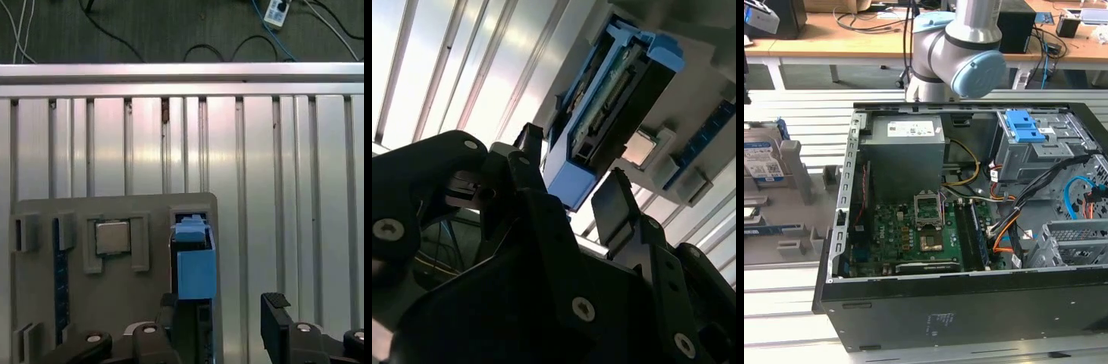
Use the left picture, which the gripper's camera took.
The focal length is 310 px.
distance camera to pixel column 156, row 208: 0.32 meters
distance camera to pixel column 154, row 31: 1.20 meters
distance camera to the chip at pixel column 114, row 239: 0.31 meters
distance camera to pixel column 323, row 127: 0.33 meters
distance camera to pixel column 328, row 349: 0.10 meters
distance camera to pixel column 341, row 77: 0.33 meters
